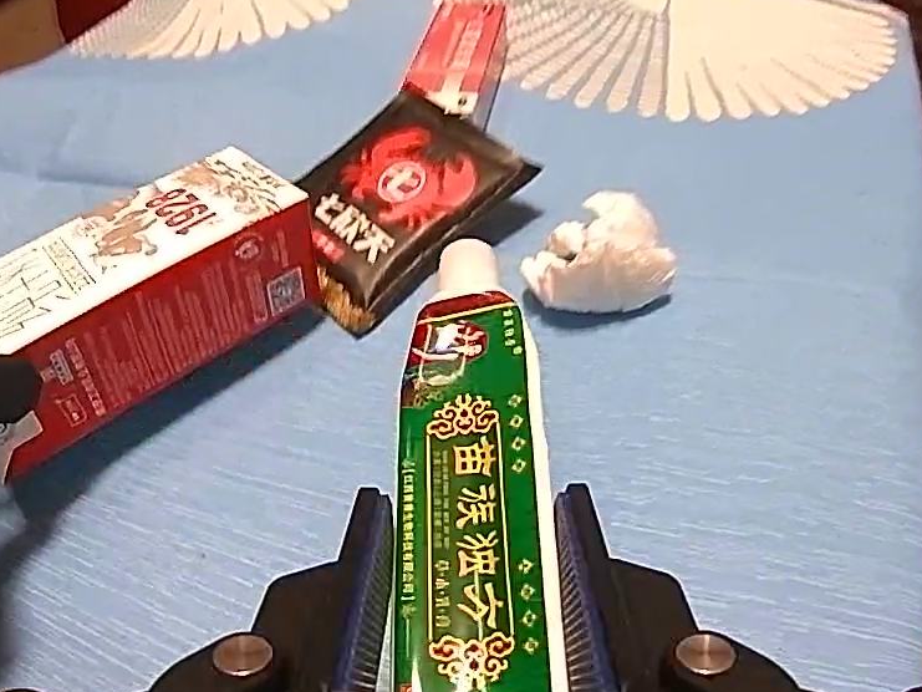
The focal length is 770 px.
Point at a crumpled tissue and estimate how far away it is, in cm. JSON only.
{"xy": [604, 266], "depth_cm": 21.9}
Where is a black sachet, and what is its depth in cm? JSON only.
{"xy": [417, 204], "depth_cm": 26.2}
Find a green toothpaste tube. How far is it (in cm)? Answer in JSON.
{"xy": [473, 509], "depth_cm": 12.3}
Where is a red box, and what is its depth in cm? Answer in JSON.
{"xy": [461, 49], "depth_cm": 32.4}
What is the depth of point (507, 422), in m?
0.133
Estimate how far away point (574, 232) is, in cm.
23.4
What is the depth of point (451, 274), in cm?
16.1
